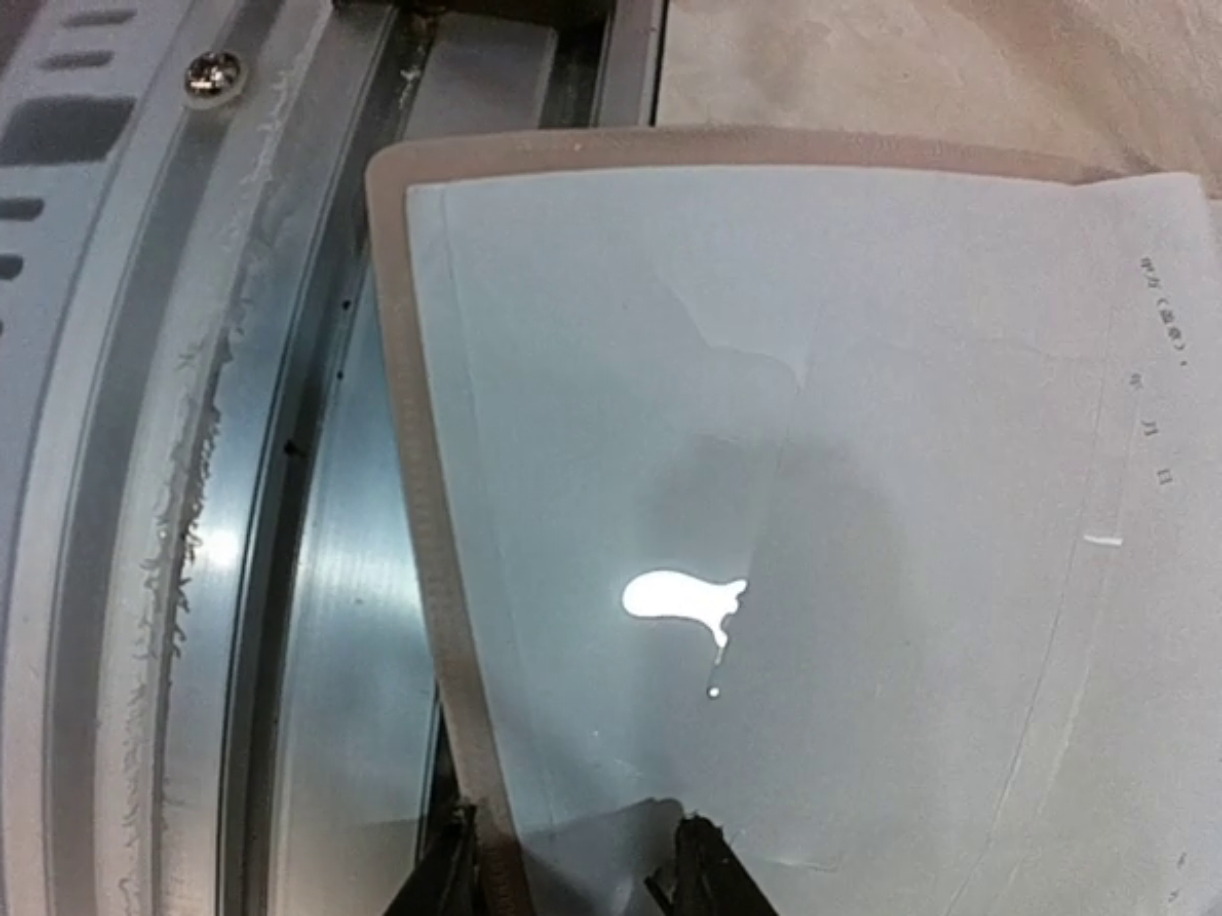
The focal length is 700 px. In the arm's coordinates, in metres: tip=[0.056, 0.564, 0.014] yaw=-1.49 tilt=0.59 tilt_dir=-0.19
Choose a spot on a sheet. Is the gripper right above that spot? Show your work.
Sheet: pixel (832, 411)
Going straight down, the gripper lands at: (576, 851)
Offset right in the image ≈ 0.041 m
Offset up in the image ≈ 0.065 m
Image right, in the arm's axes = (cos(yaw), sin(yaw)) = (cos(-1.49), sin(-1.49)) = (0.081, -0.997)
Image up, in the arm's axes = (-sin(yaw), cos(yaw)) = (0.997, 0.081)
Move = offset right * image right + offset up * image up = 0.041 * (0.081, -0.997) + 0.065 * (0.997, 0.081) = (0.068, -0.036) m
Target = tip + move = (0.056, 0.564) + (0.068, -0.036) = (0.124, 0.528) m
Distance to move = sqrt(0.068^2 + (-0.036)^2) = 0.077 m
Lined up (within 0.02 m)? 0.077 >= 0.02, so no
